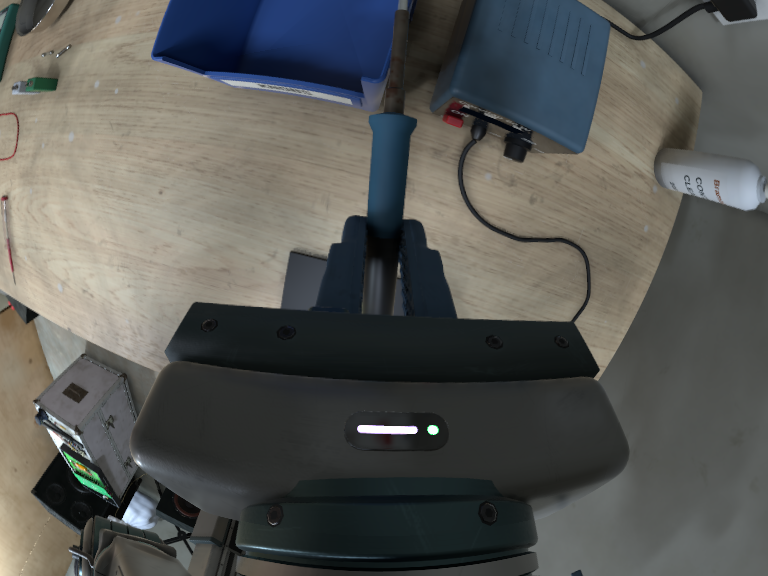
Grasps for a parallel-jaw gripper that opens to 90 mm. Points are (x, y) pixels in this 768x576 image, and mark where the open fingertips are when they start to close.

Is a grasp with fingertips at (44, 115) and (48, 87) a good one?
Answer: No

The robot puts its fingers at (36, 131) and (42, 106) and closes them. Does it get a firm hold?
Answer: No

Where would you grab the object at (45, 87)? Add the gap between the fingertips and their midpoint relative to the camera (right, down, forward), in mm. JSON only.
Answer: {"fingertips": [[42, 99], [48, 71]], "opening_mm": 39, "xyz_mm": [-444, -266, 172]}

